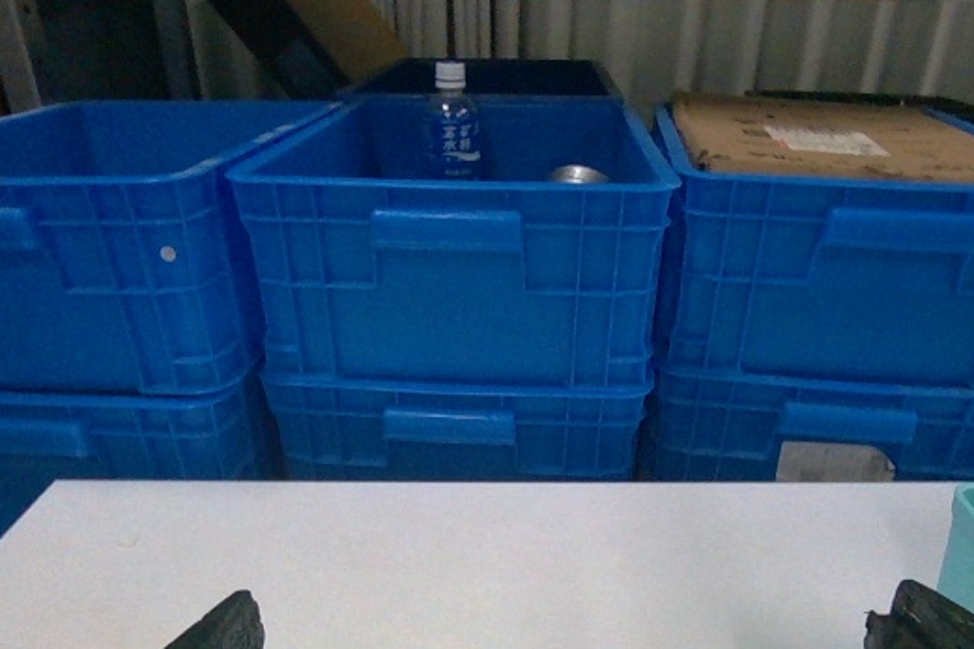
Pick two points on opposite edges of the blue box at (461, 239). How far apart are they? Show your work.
Real size ≈ 29.1 cm
Opposite edges: (251, 233), (658, 246)
Apparent size = √((658 − 251)² + (246 − 233)²) = 407 px
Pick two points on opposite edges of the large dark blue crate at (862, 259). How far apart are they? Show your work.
Real size ≈ 15.6 cm
Opposite edges: (841, 378), (876, 181)
Apparent size = √((876 − 841)² + (378 − 181)²) = 200 px
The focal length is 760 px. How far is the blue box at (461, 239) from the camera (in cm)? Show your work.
Depth = focal length × real size / apparent size = 760 × 29.1 / 407 = 54.3 cm
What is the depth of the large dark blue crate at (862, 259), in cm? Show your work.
Depth = focal length × real size / apparent size = 760 × 15.6 / 200 = 59.3 cm
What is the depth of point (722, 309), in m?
0.593
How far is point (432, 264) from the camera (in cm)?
54.3
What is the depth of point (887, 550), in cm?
50.8
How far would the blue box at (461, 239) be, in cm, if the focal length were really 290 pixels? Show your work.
Depth = focal length × real size / apparent size = 290 × 29.1 / 407 = 20.7 cm
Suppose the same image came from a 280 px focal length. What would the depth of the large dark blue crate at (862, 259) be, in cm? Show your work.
Depth = focal length × real size / apparent size = 280 × 15.6 / 200 = 21.8 cm
